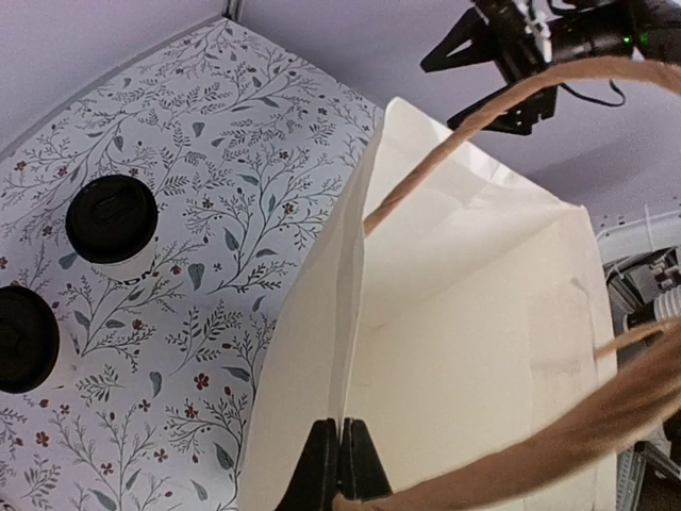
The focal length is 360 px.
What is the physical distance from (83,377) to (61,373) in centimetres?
2.6

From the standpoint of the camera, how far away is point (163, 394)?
328 mm

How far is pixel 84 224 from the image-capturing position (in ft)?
0.85

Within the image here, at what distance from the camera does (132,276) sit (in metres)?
0.36

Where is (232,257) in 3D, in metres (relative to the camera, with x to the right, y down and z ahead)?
(-0.125, 0.008, 0.420)

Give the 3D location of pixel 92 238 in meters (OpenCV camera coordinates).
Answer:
(-0.206, -0.009, 0.257)

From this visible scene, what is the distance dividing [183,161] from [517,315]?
435 mm

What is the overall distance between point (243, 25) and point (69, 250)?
602 millimetres

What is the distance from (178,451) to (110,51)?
0.59 metres

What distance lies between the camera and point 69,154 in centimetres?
39.5

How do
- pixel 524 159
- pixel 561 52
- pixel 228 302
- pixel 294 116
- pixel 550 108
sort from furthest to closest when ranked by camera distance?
pixel 524 159, pixel 294 116, pixel 228 302, pixel 550 108, pixel 561 52

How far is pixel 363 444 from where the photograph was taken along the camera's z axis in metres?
0.08

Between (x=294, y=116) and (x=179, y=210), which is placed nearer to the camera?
(x=179, y=210)

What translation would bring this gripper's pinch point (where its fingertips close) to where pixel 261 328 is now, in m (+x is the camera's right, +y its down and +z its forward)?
(-0.086, 0.036, 0.302)

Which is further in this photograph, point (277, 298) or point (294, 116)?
point (294, 116)

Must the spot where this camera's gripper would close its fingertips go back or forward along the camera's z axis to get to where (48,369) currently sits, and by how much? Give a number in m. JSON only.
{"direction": "forward", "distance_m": 0.117}

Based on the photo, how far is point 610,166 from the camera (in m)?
0.55

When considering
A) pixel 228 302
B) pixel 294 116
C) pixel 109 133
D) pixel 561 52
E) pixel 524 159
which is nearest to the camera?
pixel 561 52

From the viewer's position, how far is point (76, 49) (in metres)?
0.39

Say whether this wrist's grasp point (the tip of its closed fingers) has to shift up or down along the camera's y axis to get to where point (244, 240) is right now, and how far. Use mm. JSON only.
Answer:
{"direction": "up", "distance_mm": 64}

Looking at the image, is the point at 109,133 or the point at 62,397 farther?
the point at 109,133

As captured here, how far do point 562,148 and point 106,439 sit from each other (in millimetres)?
815

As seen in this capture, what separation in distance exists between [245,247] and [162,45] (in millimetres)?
437

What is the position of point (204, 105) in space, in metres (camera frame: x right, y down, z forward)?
(-0.204, -0.222, 0.504)

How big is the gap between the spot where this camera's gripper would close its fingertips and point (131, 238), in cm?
25.9

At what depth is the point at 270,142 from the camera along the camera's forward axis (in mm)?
513

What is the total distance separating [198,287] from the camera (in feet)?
1.28
